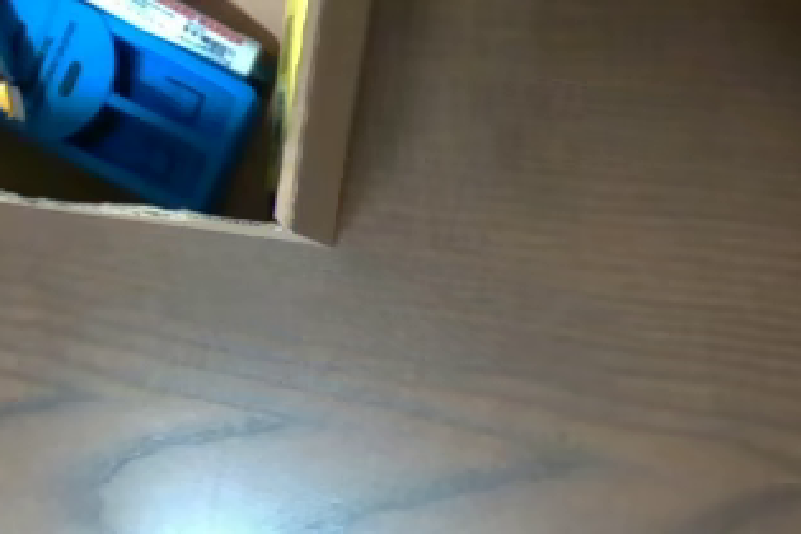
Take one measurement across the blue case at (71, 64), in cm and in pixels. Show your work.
True span: about 5.0 cm
Edge pixels: (33, 141), (98, 12)
Span in pixels = sqrt((98 - 33)^2 + (141 - 12)^2) = 144 px
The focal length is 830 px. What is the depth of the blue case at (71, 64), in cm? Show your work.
Depth = focal length * true span / span in pixels = 830 * 5.0 / 144 = 28.8 cm
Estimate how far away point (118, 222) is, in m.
0.319
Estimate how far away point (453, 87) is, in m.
0.301
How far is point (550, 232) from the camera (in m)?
0.303
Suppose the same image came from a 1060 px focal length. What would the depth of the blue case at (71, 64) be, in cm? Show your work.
Depth = focal length * true span / span in pixels = 1060 * 5.0 / 144 = 36.8 cm
